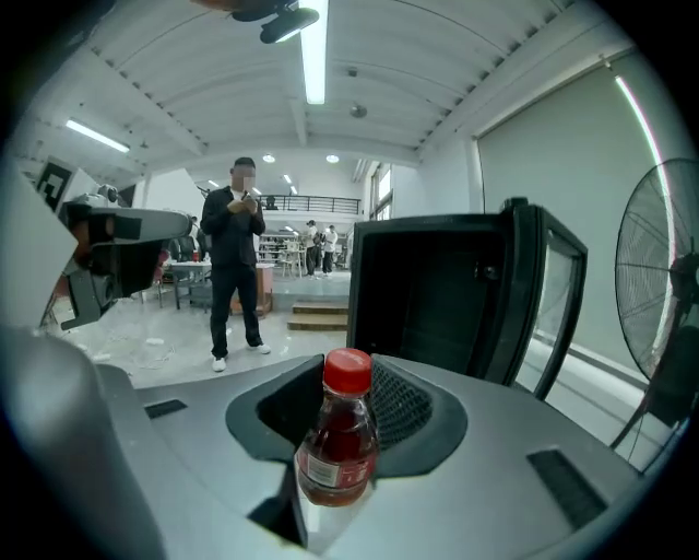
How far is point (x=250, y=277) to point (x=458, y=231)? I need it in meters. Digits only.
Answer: 1.39
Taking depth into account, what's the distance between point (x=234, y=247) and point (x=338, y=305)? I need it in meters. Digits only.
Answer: 1.63
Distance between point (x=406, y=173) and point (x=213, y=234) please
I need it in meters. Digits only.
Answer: 3.37
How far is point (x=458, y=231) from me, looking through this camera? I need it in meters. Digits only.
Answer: 0.27
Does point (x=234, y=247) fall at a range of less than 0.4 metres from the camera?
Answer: nope
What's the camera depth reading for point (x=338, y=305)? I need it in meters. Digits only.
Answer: 2.39
